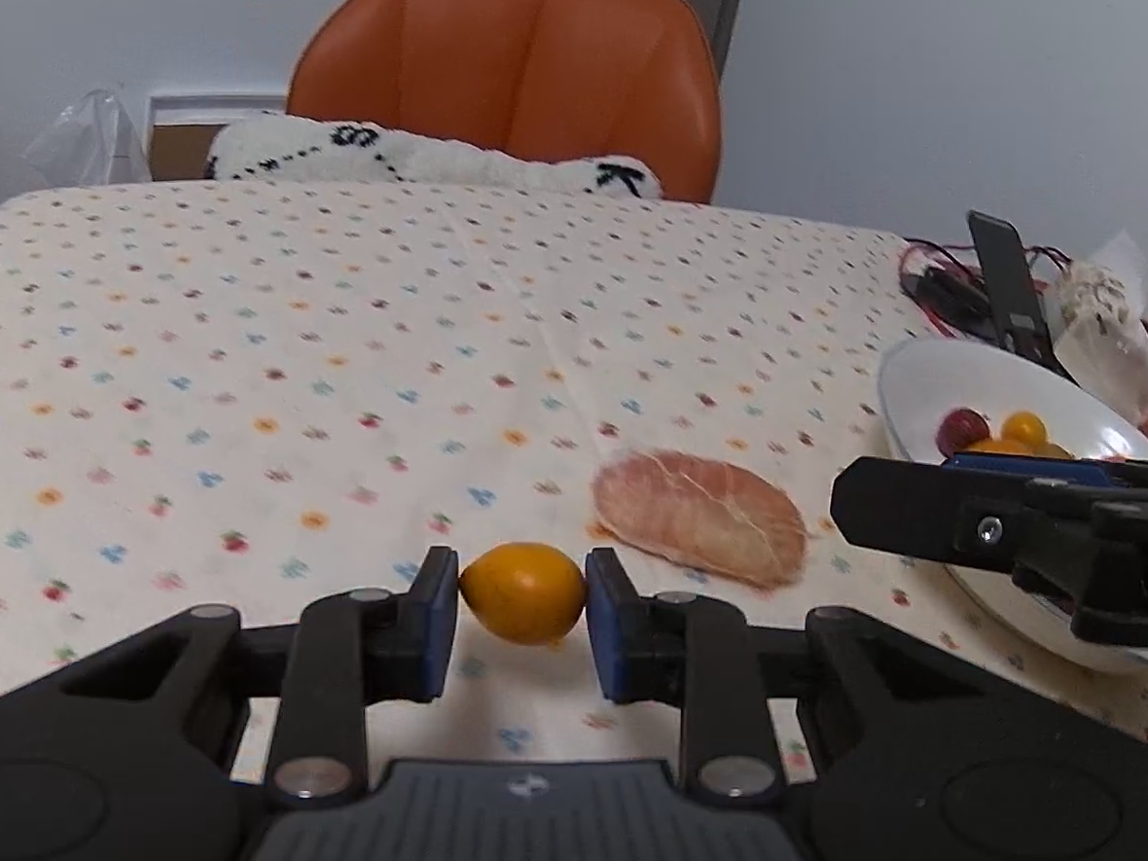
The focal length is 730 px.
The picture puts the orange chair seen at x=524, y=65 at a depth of 76 cm.
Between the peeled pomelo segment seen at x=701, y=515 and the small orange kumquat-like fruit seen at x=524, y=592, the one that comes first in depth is the small orange kumquat-like fruit.
